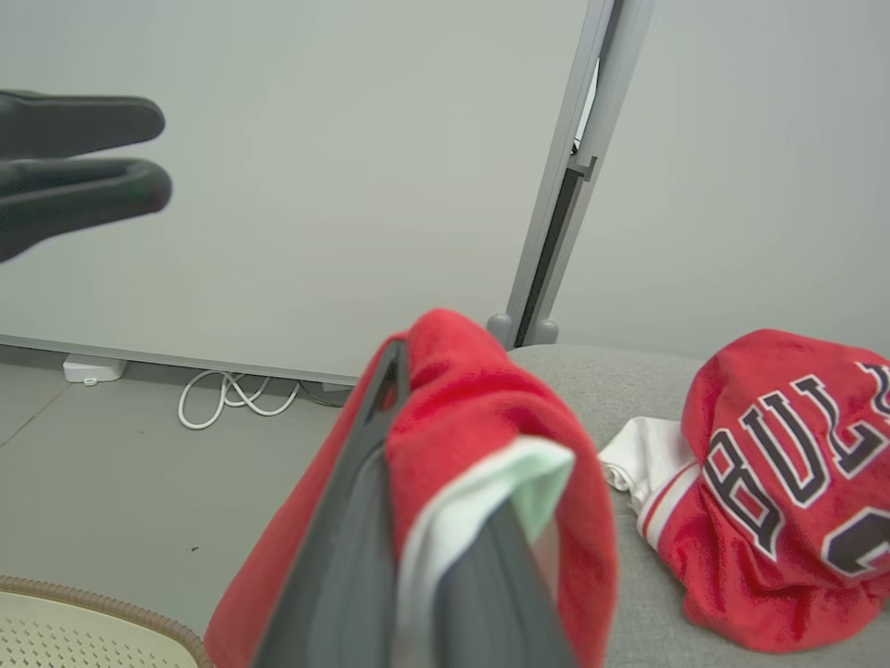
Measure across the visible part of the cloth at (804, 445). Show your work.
Actual size ≈ 16.2 cm
Edges: (774, 331), (855, 632)
Apparent size = sqrt((855 - 774)^2 + (632 - 331)^2) = 312 px
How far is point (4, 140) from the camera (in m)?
0.10
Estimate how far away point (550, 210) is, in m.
0.67
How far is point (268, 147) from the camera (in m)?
0.62
